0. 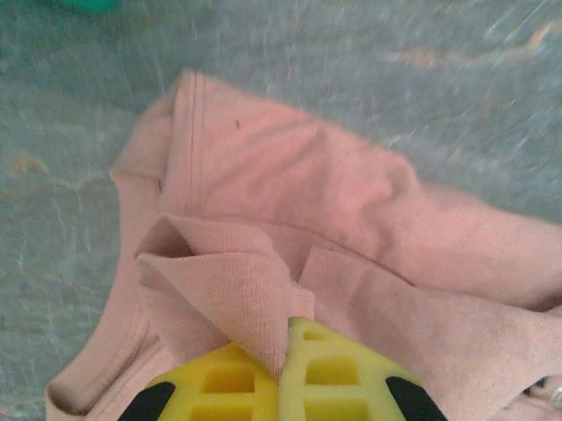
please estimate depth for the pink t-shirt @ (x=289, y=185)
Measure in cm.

20.4 cm.

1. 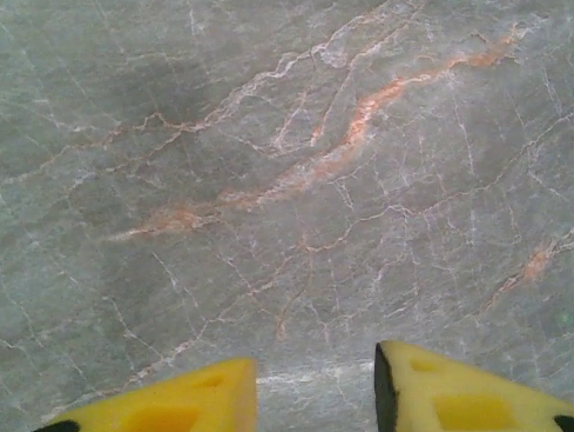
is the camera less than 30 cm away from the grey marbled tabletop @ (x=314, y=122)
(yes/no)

Yes.

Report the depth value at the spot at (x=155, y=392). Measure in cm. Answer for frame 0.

6.1 cm.

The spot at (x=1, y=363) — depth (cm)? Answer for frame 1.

16.3 cm.

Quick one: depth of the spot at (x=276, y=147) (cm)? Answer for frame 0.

20.1 cm.

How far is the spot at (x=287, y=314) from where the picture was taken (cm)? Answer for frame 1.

18.5 cm.

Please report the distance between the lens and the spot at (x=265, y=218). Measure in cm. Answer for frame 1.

17.3 cm.

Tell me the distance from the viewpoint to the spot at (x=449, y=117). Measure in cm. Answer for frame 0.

21.2 cm.

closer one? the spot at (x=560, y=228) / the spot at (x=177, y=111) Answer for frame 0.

The spot at (x=177, y=111).

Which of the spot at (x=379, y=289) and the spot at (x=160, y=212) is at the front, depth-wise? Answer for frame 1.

The spot at (x=160, y=212).

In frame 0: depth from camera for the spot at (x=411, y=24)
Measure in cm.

20.4 cm.

